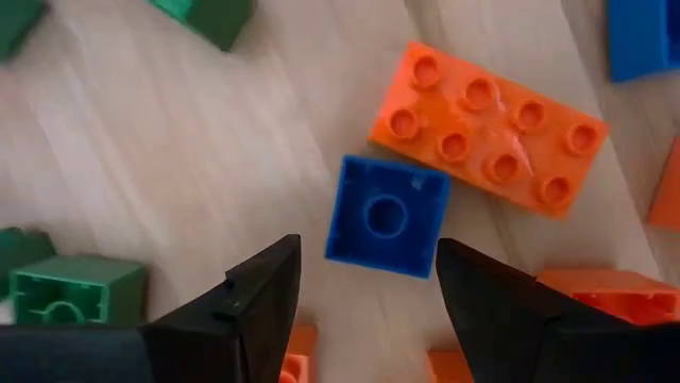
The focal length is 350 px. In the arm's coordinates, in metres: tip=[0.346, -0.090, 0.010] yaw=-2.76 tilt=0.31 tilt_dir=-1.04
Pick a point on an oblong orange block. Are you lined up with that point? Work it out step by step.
Oblong orange block: at (489, 127)
Going straight down, the gripper lands at: (374, 255)
Gap right in the image ≈ 0.034 m
Gap up in the image ≈ 0.039 m
Image right, in the arm's axes = (cos(yaw), sin(yaw)) = (cos(-2.76), sin(-2.76)) = (-0.928, -0.372)
Image up, in the arm's axes = (-sin(yaw), cos(yaw)) = (0.372, -0.928)
Move = gap right * image right + gap up * image up = 0.034 * (-0.928, -0.372) + 0.039 * (0.372, -0.928) = (-0.017, -0.049) m
Goal = tip + move = (0.346, -0.090) + (-0.017, -0.049) = (0.329, -0.139) m
Length of the move = sqrt((-0.017)^2 + (-0.049)^2) = 0.052 m
Lined up (within 0.02 m)? 0.052 >= 0.02, so no
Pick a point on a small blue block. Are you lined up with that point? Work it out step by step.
Small blue block: at (387, 216)
Going straight down, the gripper lands at: (374, 255)
Gap right in the image ≈ 0.003 m
Gap up in the image ≈ 0.013 m
Image right, in the arm's axes = (cos(yaw), sin(yaw)) = (cos(-2.76), sin(-2.76)) = (-0.928, -0.372)
Image up, in the arm's axes = (-sin(yaw), cos(yaw)) = (0.372, -0.928)
Move = gap right * image right + gap up * image up = 0.003 * (-0.928, -0.372) + 0.013 * (0.372, -0.928) = (0.002, -0.013) m
Goal = tip + move = (0.346, -0.090) + (0.002, -0.013) = (0.348, -0.103) m
Length of the move = sqrt(0.002^2 + (-0.013)^2) = 0.013 m
Lined up (within 0.02 m)? 0.013 < 0.02, so yes
